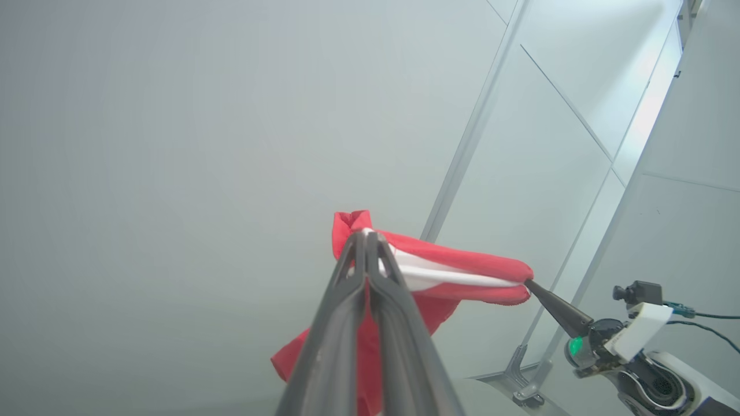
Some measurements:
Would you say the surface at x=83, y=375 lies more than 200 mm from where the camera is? yes
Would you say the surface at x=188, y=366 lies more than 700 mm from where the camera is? no
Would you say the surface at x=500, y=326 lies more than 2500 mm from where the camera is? no
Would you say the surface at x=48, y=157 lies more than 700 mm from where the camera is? no
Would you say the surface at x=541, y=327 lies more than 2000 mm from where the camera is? no
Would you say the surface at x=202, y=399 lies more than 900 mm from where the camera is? no
